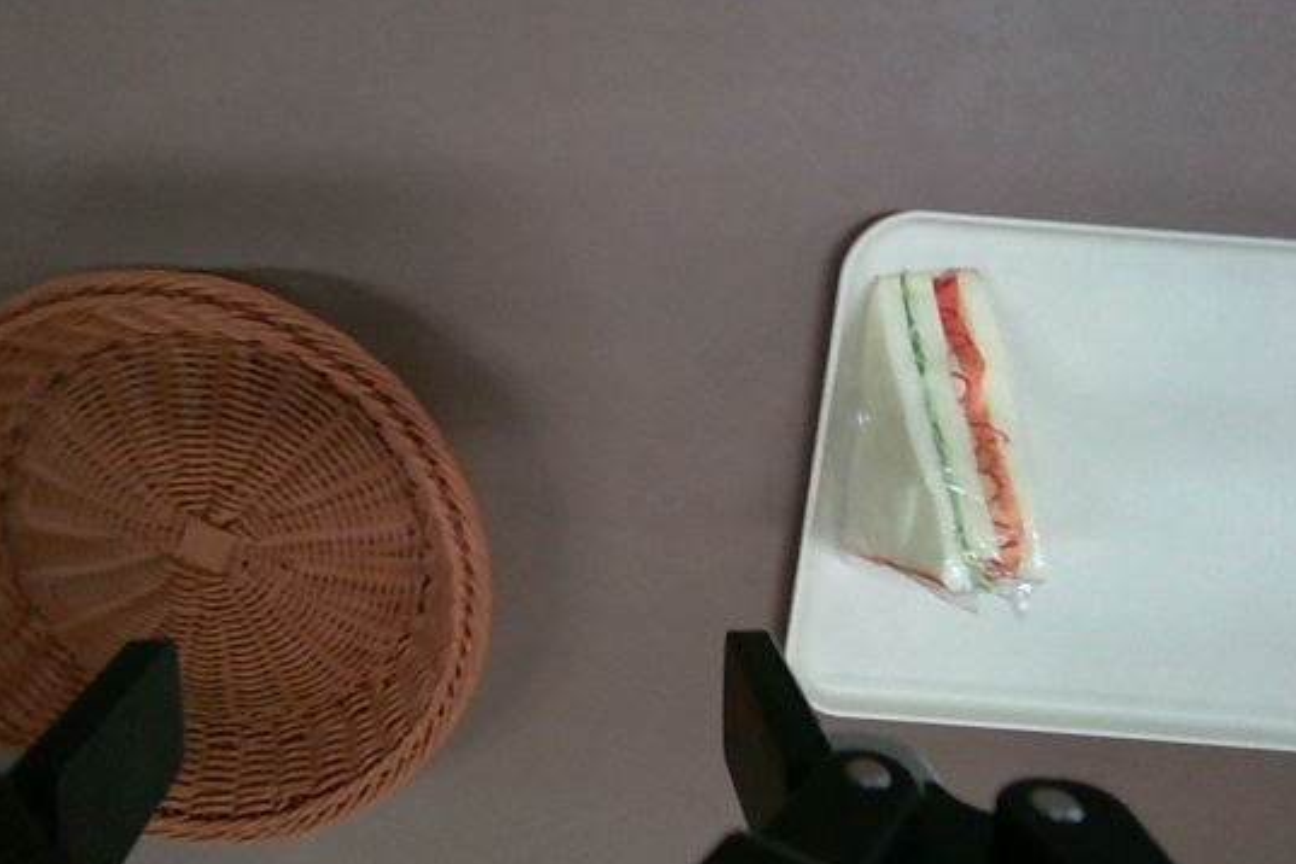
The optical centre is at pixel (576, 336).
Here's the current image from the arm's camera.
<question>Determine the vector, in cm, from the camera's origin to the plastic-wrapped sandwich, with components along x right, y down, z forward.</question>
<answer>(15.3, 5.7, 39.7)</answer>
